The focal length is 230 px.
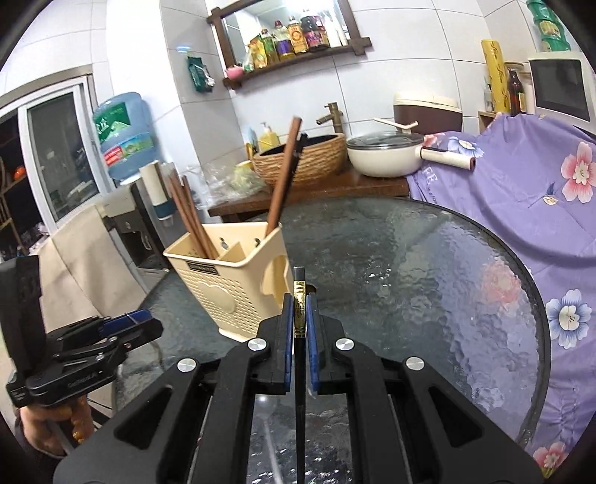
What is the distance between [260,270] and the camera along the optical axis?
0.20 m

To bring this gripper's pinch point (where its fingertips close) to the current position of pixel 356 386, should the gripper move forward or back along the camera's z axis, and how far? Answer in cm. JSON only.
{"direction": "back", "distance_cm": 7.1}

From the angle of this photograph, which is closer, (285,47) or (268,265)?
(268,265)

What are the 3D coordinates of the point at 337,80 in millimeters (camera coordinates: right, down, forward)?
(188, -766, 890)

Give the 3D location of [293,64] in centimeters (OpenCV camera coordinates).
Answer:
(-2.2, -85.7, 87.4)

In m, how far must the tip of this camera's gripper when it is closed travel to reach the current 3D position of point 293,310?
0.02

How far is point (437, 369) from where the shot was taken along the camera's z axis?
19.0cm

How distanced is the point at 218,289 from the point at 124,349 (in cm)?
12.1

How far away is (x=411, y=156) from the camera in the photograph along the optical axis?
61.4 cm

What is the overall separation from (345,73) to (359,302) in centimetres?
104.4

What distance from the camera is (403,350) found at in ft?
0.75

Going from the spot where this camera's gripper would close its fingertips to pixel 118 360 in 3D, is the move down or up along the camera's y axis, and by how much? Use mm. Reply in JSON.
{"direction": "down", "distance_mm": 49}

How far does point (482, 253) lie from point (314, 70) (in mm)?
1057

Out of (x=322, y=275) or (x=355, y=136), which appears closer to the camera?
(x=322, y=275)

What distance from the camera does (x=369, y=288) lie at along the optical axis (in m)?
0.33

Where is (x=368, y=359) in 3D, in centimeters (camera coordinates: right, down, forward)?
(2.5, 4.1, 7.0)

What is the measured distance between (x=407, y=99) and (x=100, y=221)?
148.0 cm

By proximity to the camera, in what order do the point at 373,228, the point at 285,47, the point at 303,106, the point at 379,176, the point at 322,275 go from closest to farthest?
the point at 322,275 < the point at 373,228 < the point at 379,176 < the point at 285,47 < the point at 303,106

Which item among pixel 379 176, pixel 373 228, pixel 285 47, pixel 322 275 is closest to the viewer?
pixel 322 275

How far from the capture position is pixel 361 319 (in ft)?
0.95

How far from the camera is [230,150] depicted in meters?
1.09

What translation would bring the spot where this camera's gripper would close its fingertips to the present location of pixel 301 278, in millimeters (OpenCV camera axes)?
(1, -14, 11)

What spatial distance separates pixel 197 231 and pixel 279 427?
262 mm

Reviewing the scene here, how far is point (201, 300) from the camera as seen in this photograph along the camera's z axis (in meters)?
0.28

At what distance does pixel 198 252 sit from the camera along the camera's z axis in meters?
0.29

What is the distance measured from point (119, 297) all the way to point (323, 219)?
1.10 meters
